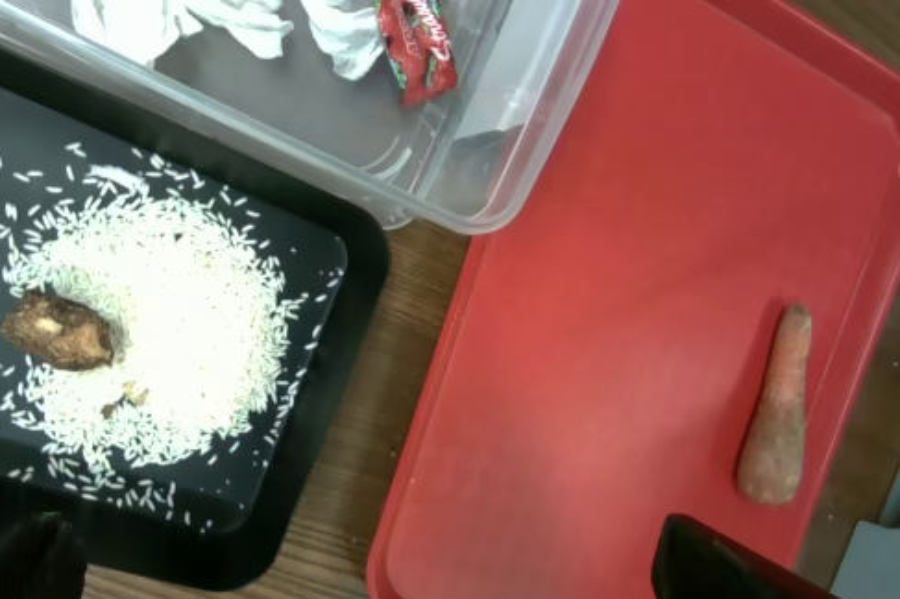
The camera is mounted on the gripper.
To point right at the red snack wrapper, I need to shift 2.1cm right and 7.7cm up.
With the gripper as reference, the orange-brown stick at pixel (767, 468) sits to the right.
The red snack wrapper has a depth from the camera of 26.5cm.
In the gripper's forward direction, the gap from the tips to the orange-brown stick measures 22.6cm.
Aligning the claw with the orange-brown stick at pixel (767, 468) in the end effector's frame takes 24.9cm right and 16.6cm down.
